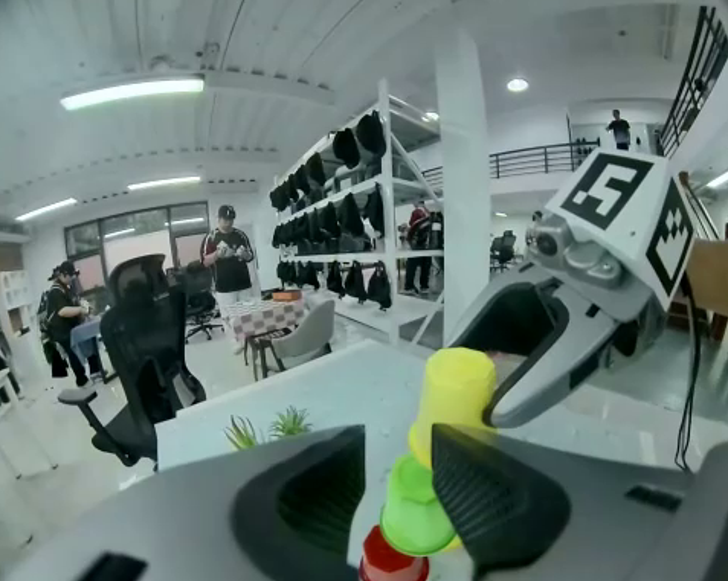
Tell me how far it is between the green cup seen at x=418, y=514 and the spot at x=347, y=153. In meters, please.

1.54 m

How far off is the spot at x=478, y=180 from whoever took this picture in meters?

1.24 m

